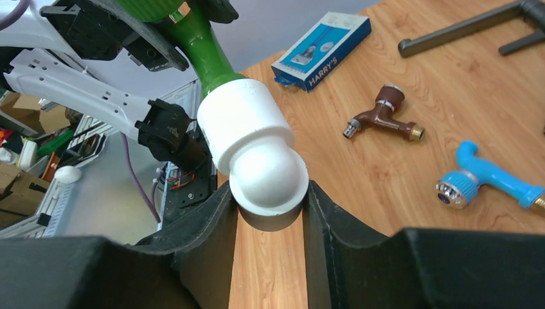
Prompt: Assuming the gripper stays put, which way should the blue faucet seen at (457, 187) be moved to align with it? Answer left or right.
Response: Left

Prompt: is the brown faucet seen at (375, 117) on the right or left of the robot hand in this shot?
Response: Right

Prompt: In the photo, does the white elbow fitting lie right or left of the brown faucet seen at (375, 117)?
Response: Left

Prompt: fingertips short of the brown faucet seen at (375, 117) after moving the gripper 5.7 in forward?
Response: Yes

